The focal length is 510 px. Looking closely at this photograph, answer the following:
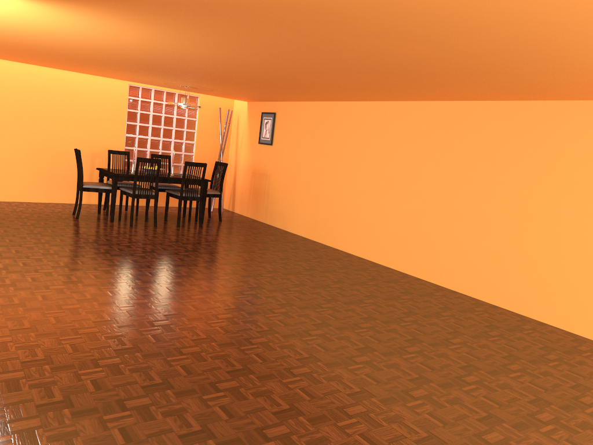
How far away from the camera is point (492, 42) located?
2.42 m

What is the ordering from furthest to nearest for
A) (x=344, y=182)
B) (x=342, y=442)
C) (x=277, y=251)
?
(x=344, y=182), (x=277, y=251), (x=342, y=442)

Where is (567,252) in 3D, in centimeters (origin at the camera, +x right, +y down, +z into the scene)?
(205, 23, 388)

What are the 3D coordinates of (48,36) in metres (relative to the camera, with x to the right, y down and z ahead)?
(-1.84, -1.38, 3.81)

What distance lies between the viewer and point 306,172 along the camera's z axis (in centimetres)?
657

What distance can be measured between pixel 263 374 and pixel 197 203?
4463 millimetres

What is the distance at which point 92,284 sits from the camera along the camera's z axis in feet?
11.9

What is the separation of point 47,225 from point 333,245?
3.15 m

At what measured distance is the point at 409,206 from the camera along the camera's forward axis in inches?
203

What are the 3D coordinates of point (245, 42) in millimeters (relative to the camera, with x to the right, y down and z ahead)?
(-310, -1100, 3143)

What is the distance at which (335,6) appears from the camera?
83.7 inches

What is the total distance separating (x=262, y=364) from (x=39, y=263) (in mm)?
2302

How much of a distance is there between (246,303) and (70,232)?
8.37ft

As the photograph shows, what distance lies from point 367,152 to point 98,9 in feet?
11.4

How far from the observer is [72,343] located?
2628 millimetres

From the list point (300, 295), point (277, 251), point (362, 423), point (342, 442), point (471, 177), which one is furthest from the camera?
point (277, 251)

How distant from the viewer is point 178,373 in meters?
2.44

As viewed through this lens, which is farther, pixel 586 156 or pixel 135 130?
pixel 135 130

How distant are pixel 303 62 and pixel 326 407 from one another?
2359 millimetres

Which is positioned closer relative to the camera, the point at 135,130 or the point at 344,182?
the point at 344,182

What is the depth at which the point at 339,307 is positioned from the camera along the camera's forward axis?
149 inches

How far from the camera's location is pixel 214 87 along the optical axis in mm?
6233

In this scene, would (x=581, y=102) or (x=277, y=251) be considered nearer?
(x=581, y=102)
